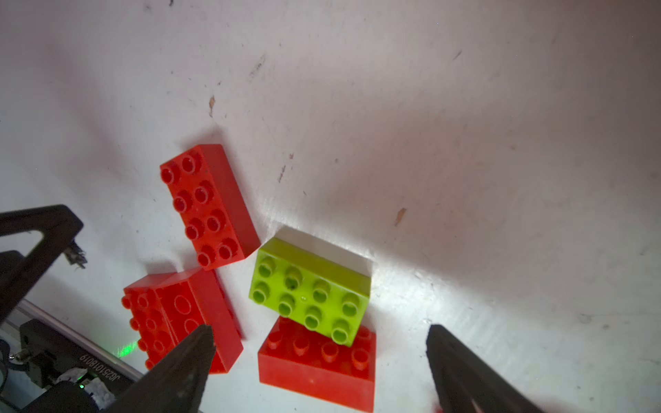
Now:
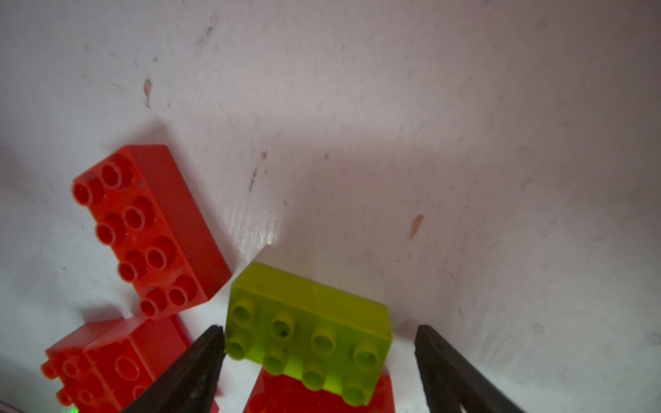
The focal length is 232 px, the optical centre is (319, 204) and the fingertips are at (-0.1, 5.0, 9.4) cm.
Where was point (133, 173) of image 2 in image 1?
[201, 164]
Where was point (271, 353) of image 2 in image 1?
[283, 301]
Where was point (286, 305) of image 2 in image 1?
[296, 267]
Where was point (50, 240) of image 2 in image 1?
[129, 209]
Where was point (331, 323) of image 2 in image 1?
[327, 283]
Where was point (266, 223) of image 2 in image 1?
[289, 207]
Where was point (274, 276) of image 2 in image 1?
[289, 248]
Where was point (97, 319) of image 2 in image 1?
[156, 272]
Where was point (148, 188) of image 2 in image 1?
[211, 175]
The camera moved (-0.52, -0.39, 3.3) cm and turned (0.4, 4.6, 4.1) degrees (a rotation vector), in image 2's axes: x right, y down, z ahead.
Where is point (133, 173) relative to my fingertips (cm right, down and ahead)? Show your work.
Match in image 1: (201, 164)
Lens distortion: small
Corrected for the turn = (201, 164) rotated by (-0.4, -4.6, -4.1) degrees = (174, 173)
Disparity in x = 174 − 133 = 41 px
Pixels from centre = 174 − 319 = -145 px
Depth = (focal length × move right − pixels from centre × move ahead) / disparity = (232 × (-0.52) − (-145) × 3.3) / 41 = (-120.64 − (-478.5)) / 41 = 357.86 / 41 = 8.7 cm
Right of the camera = (x − centre x) × depth / focal length = (133 − 319) × 8.7 / 232 = -7.0 cm
Down from the camera = (y − centre y) × depth / focal length = (173 − 204) × 8.7 / 232 = -1.2 cm
From the fingertips = (right, down, depth) − fingertips = (-7.0, -1.2, 8.7) − (-0.1, 5.0, 9.4) = (-6.9, -6.2, -0.7) cm
Between the fingers? no
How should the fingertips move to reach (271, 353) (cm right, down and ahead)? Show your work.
Match in image 1: (283, 301)
Lens distortion: small
Corrected for the turn = (283, 301) rotated by (-0.4, -4.6, -4.1) degrees = (271, 307)
Disparity in y = 307 − 353 = -46 px
Pixels from centre = 307 − 204 = 103 px
Depth = (focal length × move down − pixels from centre × move ahead) / disparity = (232 × (-0.39) − 103 × 3.3) / (-46) = (-90.48 − 339.9) / (-46) = -430.38 / (-46) = 9.4 cm
Right of the camera ≈ -1.9 cm
Down from the camera ≈ 5.6 cm
From the fingertips = (right, down, depth) − fingertips = (-1.9, 5.6, 9.4) − (-0.1, 5.0, 9.4) = (-1.8, 0.6, 0.0) cm
Between the fingers? yes
